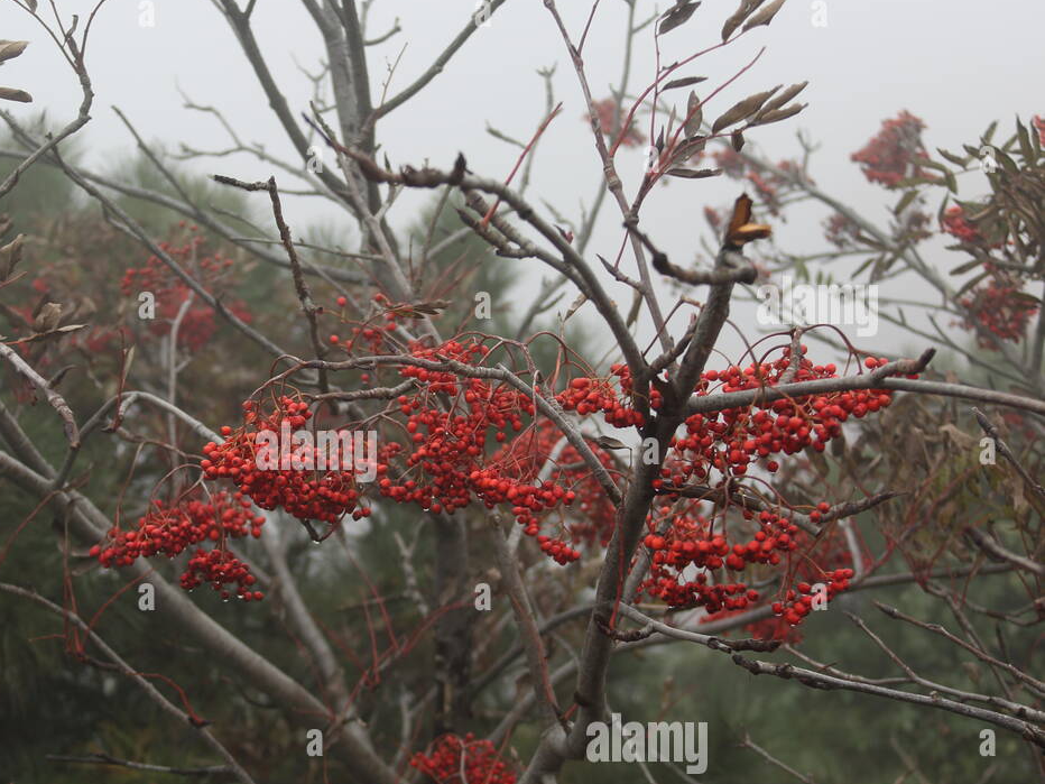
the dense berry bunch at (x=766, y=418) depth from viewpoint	33.9 inches
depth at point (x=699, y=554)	34.3 inches
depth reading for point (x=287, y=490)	37.9 inches
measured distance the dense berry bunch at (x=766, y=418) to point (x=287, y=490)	11.4 inches
